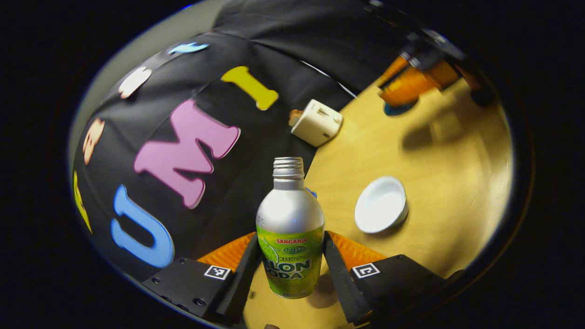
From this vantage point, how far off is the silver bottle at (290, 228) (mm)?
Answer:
Approx. 97 millimeters
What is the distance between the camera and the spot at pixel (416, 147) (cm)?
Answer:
Approx. 18.9 centimeters
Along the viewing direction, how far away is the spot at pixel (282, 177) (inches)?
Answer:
Approx. 4.4 inches
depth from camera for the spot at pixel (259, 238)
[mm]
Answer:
Approx. 110 millimeters
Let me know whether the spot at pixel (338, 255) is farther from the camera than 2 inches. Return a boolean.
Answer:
True
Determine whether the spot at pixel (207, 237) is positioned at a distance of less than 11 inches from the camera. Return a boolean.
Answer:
False
